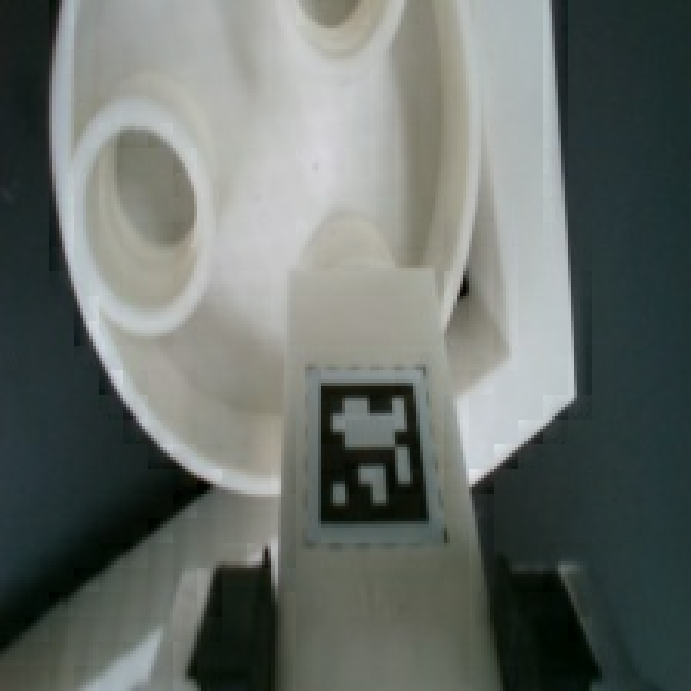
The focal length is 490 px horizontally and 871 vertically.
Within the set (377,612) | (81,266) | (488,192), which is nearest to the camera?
(377,612)

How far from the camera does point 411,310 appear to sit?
3.68 inches

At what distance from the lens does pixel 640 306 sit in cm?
19.3

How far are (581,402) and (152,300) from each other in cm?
16.2

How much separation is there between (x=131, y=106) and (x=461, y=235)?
86 millimetres

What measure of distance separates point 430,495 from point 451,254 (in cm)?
6.7

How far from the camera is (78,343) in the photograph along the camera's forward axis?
0.149 m

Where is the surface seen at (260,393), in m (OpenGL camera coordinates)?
(-0.028, -0.010, -0.154)

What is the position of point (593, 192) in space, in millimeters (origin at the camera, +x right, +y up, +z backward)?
(87, 30, -175)

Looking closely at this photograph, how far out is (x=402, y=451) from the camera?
82 millimetres

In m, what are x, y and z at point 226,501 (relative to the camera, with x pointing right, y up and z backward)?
(-0.041, -0.030, -0.163)

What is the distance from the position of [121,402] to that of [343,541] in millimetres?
108

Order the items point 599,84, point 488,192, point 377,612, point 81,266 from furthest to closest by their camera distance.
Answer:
point 599,84, point 488,192, point 81,266, point 377,612

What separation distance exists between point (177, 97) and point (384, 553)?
91mm

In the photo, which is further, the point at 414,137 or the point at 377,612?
the point at 414,137

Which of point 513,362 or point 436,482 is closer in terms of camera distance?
point 436,482

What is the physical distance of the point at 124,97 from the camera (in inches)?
4.72

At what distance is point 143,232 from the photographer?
136 mm

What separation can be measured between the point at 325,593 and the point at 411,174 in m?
0.093

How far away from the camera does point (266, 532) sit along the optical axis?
0.148 meters

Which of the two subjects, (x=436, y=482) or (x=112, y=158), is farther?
(x=112, y=158)

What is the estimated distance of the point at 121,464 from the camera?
6.32 inches

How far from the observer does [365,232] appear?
14.8 cm
